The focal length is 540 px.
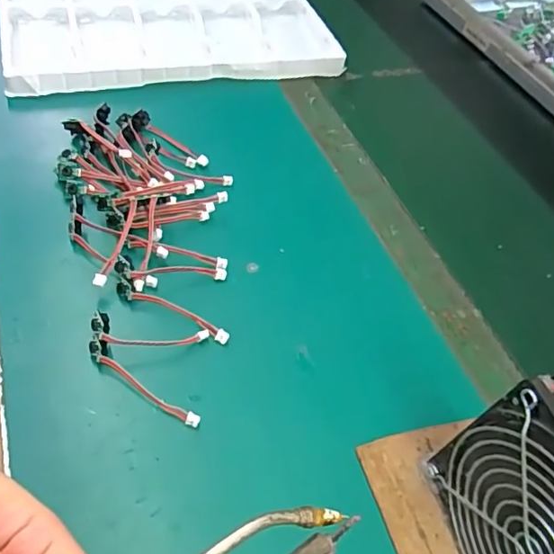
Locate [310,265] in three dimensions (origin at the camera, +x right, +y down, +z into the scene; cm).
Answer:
(2.5, -0.9, 43.2)

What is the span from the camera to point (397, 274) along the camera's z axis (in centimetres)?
44.0

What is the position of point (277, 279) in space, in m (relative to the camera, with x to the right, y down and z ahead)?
(-0.001, 0.001, 0.417)

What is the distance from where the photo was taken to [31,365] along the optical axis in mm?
337

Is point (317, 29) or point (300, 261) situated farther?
point (317, 29)

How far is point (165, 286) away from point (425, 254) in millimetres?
218

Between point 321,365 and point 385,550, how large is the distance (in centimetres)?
11.6

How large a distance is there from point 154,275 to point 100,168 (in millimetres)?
120

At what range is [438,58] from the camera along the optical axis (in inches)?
29.74

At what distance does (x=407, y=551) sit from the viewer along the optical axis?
1.039ft

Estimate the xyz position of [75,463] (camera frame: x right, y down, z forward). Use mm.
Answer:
(-117, 108, 305)

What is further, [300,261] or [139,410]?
[300,261]

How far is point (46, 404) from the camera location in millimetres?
324

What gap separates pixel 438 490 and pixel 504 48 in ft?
1.843

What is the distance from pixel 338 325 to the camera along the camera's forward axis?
1.322 feet

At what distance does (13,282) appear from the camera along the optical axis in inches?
14.97

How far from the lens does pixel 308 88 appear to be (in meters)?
0.582

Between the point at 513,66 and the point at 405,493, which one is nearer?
the point at 405,493

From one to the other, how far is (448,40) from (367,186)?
0.369 metres

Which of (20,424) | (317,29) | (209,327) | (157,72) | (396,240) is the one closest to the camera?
(20,424)

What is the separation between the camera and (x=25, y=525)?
0.189m

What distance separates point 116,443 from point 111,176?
8.67 inches

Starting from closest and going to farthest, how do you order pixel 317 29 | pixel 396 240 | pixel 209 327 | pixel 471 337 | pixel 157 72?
pixel 209 327, pixel 471 337, pixel 396 240, pixel 157 72, pixel 317 29
